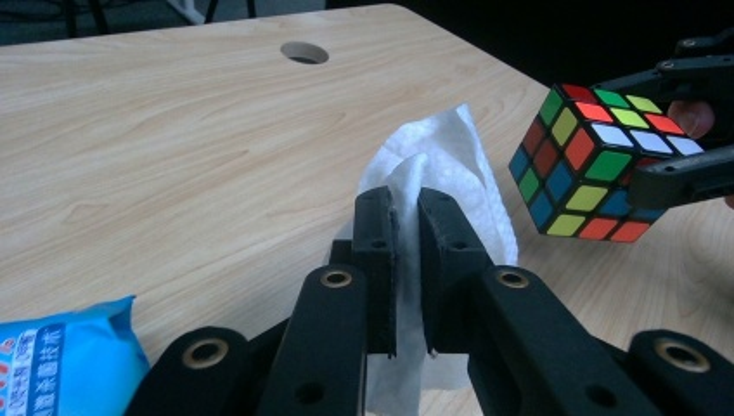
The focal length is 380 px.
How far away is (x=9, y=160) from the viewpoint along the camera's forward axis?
0.215 metres

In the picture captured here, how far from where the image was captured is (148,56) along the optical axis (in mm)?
321

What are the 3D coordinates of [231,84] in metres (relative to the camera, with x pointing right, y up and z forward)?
(-0.116, 0.106, 0.319)

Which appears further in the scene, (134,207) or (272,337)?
(134,207)

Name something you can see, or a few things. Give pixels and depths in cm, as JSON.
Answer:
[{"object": "wipe", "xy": [450, 165], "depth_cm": 11.9}, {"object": "cube", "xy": [596, 165], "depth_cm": 15.9}]

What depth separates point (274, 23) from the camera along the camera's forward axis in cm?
42.3

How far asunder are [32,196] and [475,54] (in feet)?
1.576

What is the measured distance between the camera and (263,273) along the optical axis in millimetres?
202

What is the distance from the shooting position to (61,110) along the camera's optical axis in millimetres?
252

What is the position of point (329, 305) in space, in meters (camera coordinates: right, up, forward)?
(-0.006, -0.016, 0.063)

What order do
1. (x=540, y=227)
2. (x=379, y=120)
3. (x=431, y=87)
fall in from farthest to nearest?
(x=431, y=87) → (x=379, y=120) → (x=540, y=227)

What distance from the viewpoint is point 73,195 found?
20.9cm

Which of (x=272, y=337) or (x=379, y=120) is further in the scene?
(x=379, y=120)

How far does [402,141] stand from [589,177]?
0.091 m

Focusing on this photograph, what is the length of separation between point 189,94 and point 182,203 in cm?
11.9

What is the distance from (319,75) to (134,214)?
0.722 ft

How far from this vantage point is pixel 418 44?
0.476 metres

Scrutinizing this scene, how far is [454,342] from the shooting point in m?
0.078
